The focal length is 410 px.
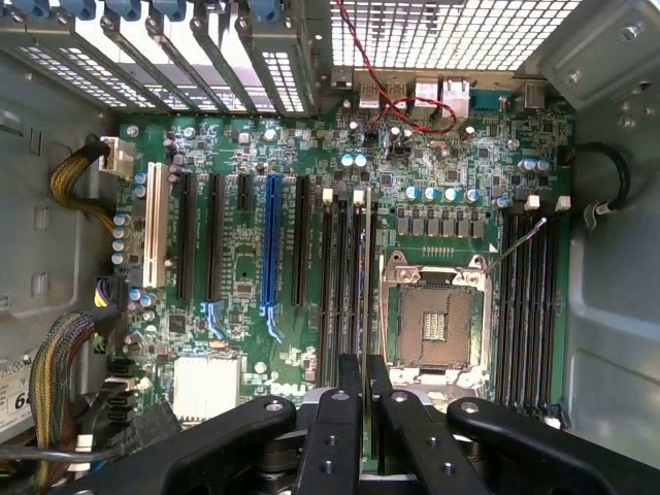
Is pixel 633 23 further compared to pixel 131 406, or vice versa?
pixel 131 406

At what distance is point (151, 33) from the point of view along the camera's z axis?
18.1cm

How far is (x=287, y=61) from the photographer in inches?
7.93

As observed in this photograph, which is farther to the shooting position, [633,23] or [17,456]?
[17,456]

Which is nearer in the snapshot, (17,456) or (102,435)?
(17,456)

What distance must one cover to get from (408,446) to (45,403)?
212 millimetres

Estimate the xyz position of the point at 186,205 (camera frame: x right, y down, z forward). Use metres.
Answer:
(-0.100, -0.032, 0.282)

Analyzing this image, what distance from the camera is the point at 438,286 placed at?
28.2 cm

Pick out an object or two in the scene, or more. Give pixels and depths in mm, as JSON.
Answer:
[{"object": "CPU socket", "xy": [433, 325], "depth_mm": 283}]

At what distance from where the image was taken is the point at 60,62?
0.694 ft

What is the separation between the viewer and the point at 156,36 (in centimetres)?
18.3

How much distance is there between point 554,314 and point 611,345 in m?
0.05

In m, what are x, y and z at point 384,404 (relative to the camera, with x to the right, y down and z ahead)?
(0.015, 0.041, 0.109)

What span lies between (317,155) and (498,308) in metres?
0.17

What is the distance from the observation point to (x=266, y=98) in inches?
10.07

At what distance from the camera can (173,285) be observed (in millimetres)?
291

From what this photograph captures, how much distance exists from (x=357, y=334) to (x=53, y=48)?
0.24 metres

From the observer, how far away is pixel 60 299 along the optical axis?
0.25 m
